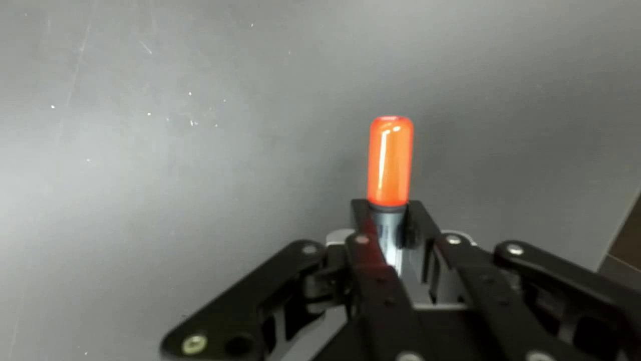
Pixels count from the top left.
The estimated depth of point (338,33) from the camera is twenty-two centimetres.
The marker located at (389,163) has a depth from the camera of fifteen centimetres.
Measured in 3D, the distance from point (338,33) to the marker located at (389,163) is eleven centimetres.
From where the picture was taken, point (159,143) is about twenty-four centimetres away.
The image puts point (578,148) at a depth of twenty-four centimetres.
